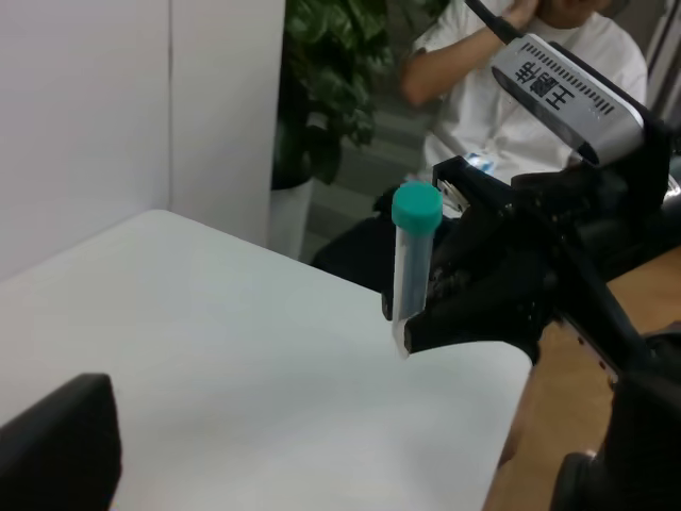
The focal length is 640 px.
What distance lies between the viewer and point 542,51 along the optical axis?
1.028 ft

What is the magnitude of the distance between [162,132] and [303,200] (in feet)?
2.114

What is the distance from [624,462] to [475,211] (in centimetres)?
25.1

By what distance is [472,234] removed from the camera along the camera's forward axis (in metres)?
0.351

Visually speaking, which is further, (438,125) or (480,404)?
(438,125)

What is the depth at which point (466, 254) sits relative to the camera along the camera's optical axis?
0.348 meters

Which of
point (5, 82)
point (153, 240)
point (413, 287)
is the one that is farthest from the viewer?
point (153, 240)

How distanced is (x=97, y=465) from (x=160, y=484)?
45.5 centimetres

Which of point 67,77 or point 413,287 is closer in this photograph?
point 413,287

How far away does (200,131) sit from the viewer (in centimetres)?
92.2

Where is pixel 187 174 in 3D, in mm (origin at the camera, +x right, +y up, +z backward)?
(-228, 122, -931)

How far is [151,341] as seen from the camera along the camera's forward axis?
686mm

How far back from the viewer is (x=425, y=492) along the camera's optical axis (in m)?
0.566

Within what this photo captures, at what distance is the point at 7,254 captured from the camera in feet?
2.338

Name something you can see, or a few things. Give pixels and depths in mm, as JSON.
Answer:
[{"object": "leafy green potted plant", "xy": [325, 84], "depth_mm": 1224}, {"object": "white T-shirt", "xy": [475, 115], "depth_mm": 1175}]

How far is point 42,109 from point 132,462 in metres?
0.377

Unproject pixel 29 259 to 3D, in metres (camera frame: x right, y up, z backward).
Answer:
(-0.361, 0.000, -0.742)

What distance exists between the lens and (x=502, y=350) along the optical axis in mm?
771
